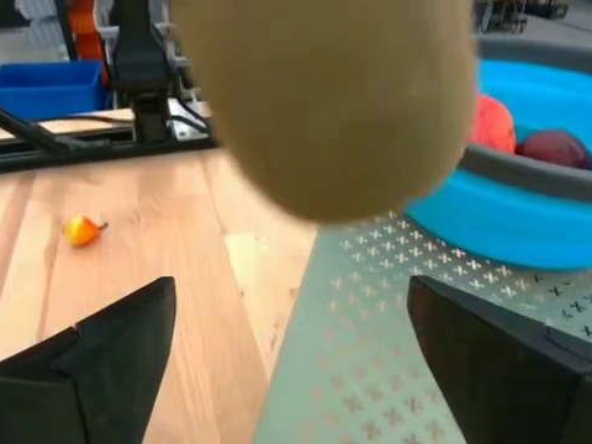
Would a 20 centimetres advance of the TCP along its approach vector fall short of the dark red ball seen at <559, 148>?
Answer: No.
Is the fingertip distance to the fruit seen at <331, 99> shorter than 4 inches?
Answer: Yes.
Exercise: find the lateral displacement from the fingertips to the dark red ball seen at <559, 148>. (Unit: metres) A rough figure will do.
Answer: right: 0.17
